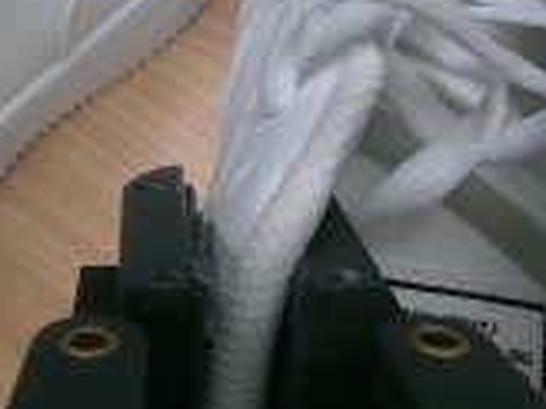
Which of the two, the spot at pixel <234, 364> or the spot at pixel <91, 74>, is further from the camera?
The spot at pixel <91, 74>.
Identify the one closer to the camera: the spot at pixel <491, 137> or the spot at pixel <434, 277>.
The spot at pixel <491, 137>.
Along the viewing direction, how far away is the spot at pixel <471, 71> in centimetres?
12.3 cm.
